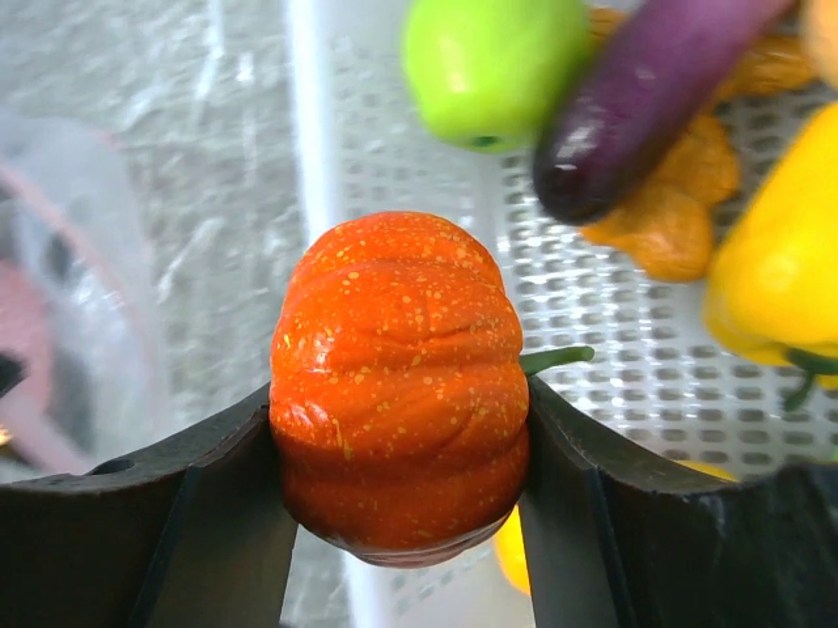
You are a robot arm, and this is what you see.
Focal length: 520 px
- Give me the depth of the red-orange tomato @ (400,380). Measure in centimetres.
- About 9.4 cm
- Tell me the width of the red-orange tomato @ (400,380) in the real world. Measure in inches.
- About 2.1 in
